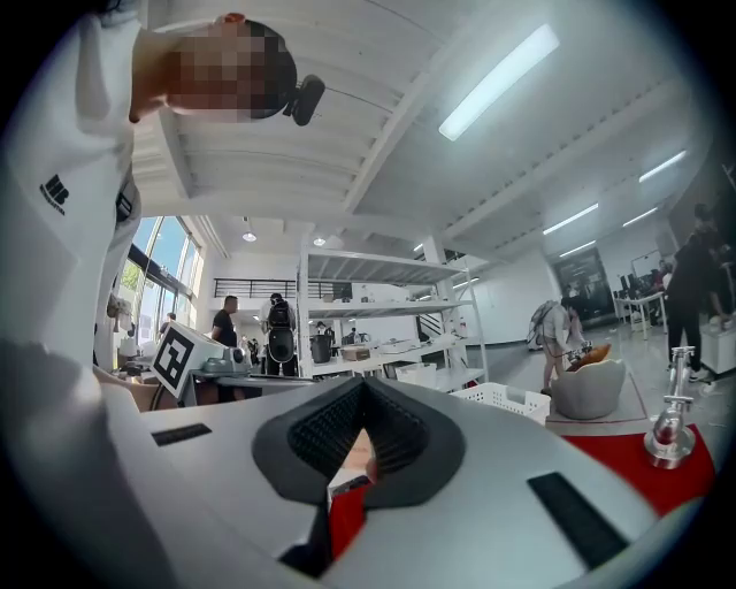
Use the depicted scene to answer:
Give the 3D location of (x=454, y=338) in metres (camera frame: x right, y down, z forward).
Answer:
(1.001, 0.529, 1.761)

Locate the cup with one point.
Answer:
[669, 435]

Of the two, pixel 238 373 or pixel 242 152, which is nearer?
pixel 238 373

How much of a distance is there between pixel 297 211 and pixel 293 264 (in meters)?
6.414

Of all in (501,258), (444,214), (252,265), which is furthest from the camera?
(252,265)

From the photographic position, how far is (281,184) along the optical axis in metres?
1.799

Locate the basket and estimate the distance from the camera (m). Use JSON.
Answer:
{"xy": [506, 400], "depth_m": 0.393}

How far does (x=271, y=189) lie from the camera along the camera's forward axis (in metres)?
1.828

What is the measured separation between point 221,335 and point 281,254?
6.474m

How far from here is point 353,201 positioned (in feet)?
6.530

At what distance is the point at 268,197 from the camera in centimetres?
182.7

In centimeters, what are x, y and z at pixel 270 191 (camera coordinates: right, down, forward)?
(-118.3, -125.9, 185.1)

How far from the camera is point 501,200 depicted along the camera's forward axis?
205.2 centimetres

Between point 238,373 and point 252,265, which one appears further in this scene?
point 252,265

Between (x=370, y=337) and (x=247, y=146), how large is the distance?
644.5 centimetres

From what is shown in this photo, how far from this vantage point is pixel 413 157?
64.09 inches

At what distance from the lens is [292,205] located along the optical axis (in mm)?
1928

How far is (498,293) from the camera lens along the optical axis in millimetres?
4905

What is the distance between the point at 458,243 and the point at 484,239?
1.024 m
